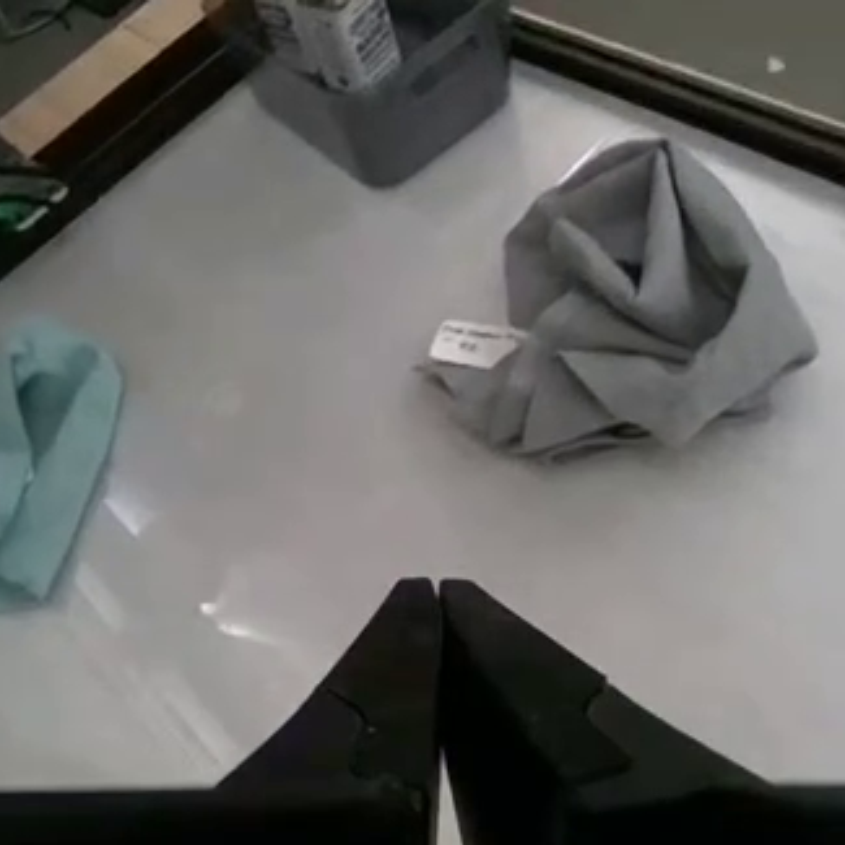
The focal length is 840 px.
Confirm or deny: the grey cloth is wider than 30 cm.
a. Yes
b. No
b.
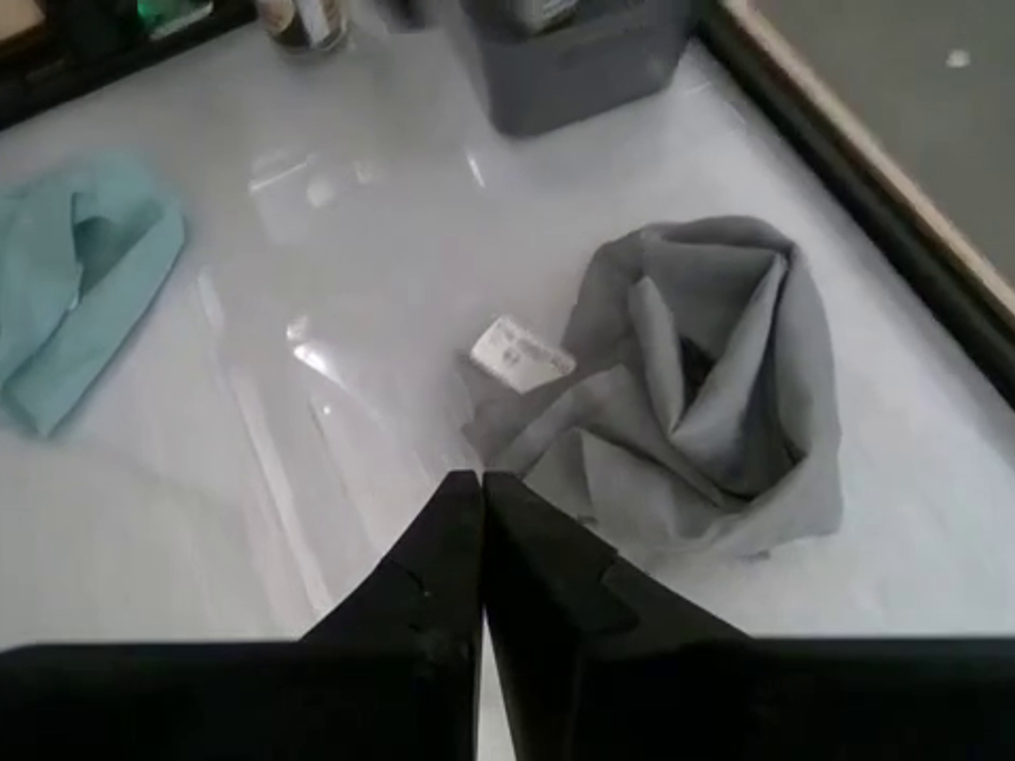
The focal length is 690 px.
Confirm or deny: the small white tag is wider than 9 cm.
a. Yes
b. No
b.
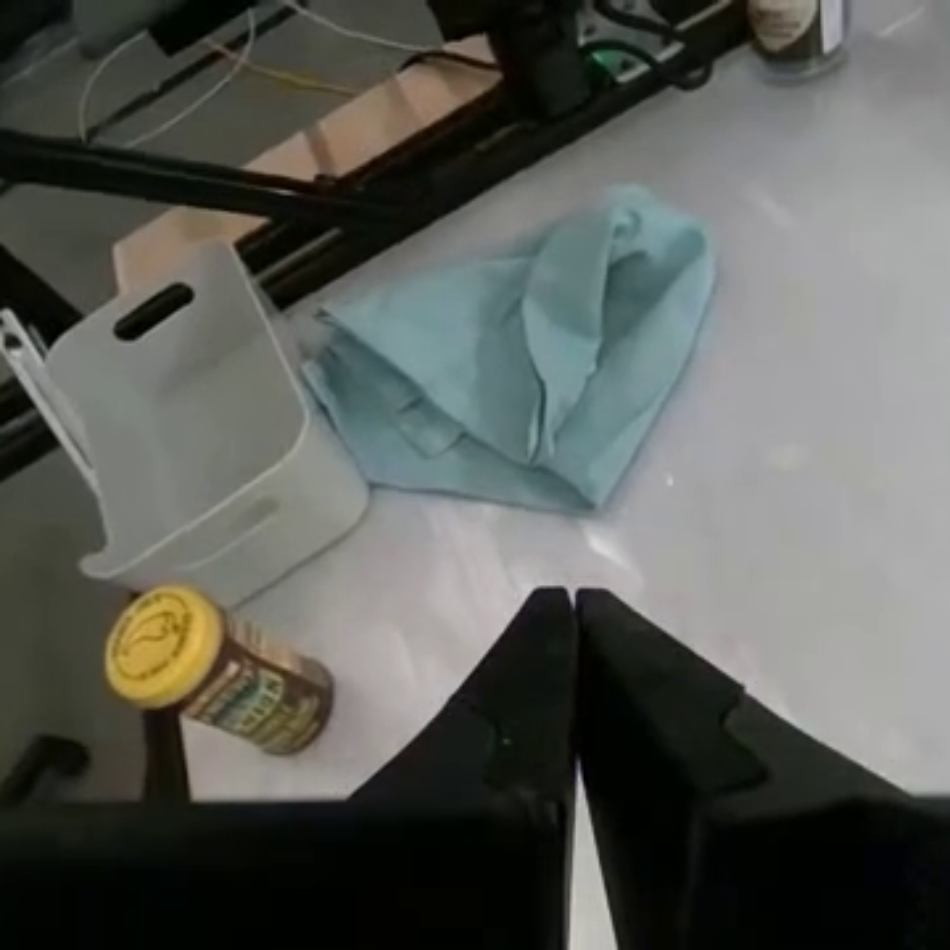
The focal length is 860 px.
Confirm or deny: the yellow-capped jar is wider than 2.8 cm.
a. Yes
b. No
a.
